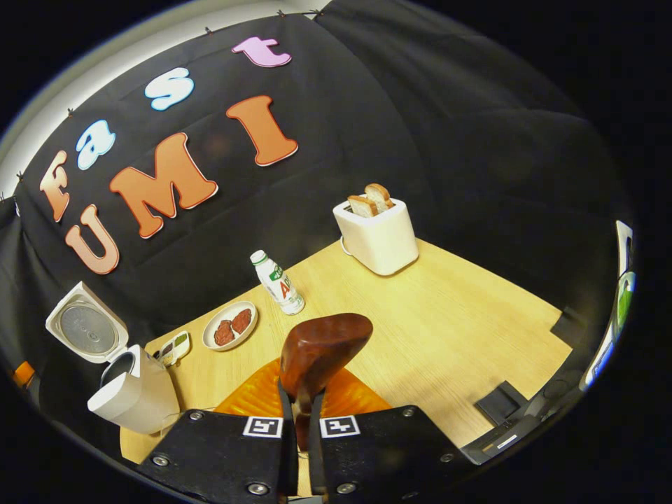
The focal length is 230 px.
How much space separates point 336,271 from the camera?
619 mm

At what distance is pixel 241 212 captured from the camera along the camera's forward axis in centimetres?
71.3

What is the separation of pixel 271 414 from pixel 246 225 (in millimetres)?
749

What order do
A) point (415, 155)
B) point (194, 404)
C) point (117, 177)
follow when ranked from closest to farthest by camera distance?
1. point (194, 404)
2. point (117, 177)
3. point (415, 155)

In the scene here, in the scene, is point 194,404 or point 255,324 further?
point 255,324

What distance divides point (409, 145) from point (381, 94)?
0.278 meters

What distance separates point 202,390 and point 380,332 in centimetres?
43.9

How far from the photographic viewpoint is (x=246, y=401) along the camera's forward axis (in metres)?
0.077

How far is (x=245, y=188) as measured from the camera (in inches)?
27.02

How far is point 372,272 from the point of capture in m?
0.548

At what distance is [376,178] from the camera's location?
0.823m

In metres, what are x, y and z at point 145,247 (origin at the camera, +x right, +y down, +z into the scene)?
(-0.708, -0.025, 0.621)

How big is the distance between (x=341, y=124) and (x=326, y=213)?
0.388 meters

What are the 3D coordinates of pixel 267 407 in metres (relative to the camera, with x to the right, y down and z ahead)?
(-0.027, 0.080, 0.075)

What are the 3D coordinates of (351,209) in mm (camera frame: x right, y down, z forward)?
(41, -119, 553)

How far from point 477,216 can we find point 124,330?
1.238 meters

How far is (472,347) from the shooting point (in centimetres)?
26.3

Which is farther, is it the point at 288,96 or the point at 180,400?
the point at 288,96

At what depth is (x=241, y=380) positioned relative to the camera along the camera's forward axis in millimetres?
374

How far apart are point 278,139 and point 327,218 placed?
371 millimetres

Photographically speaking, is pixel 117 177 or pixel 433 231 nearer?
pixel 117 177

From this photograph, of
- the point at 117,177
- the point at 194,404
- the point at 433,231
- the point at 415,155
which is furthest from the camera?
the point at 433,231

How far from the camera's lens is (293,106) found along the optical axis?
0.621 m
